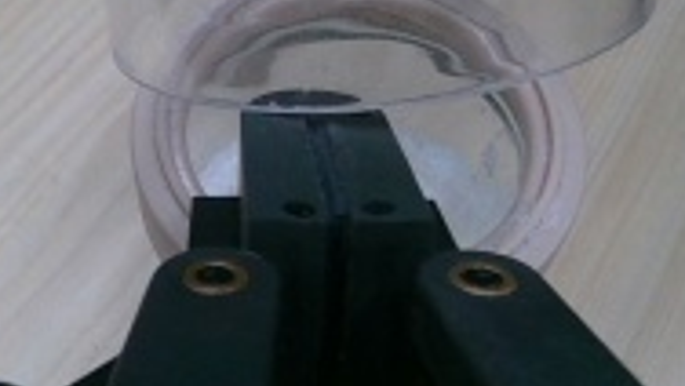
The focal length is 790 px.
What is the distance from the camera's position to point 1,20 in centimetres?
26.6

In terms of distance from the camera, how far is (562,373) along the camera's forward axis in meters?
0.06

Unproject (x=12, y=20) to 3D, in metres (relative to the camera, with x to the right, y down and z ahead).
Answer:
(-0.117, -0.061, 0.266)

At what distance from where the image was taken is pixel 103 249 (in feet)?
0.73

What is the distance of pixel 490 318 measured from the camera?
0.232 ft

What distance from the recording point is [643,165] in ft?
0.84

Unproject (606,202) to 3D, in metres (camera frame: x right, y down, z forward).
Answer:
(0.078, 0.002, 0.247)

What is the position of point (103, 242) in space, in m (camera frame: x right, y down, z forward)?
(-0.070, 0.014, 0.225)

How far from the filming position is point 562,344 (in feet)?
0.22

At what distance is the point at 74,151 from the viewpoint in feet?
0.79

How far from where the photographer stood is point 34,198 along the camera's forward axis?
230 mm

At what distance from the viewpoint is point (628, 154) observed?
258 mm

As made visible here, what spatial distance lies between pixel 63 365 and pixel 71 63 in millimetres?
106

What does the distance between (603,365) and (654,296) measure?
18.0 cm

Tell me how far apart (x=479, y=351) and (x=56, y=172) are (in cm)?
19.7
